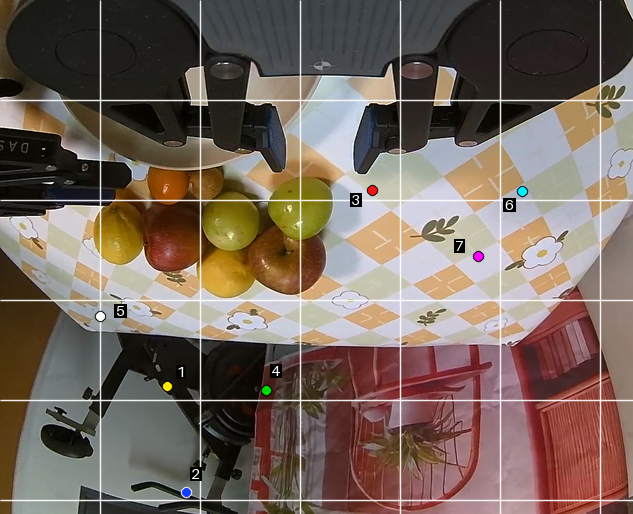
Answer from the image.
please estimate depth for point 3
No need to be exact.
10 inches.
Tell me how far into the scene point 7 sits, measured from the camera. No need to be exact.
12 inches.
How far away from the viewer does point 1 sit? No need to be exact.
40 inches.
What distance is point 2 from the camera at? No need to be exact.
45 inches.
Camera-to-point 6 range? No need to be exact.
10 inches.
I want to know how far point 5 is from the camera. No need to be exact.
19 inches.
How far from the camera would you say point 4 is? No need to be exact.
50 inches.
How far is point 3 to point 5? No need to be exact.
21 inches.
